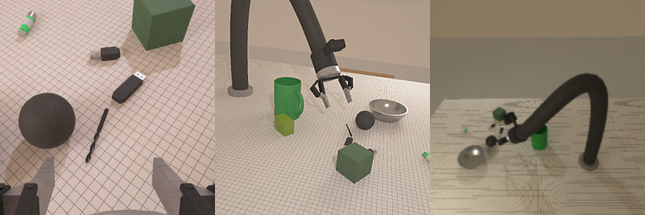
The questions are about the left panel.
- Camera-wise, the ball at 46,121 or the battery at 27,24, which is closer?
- the ball
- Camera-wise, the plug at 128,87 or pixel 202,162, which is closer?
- pixel 202,162
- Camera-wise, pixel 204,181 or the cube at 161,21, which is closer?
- pixel 204,181
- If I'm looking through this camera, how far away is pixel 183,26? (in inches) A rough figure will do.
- About 11 in.
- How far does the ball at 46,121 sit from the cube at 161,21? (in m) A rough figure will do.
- It comes to 0.19 m.
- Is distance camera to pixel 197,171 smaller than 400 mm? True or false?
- True.
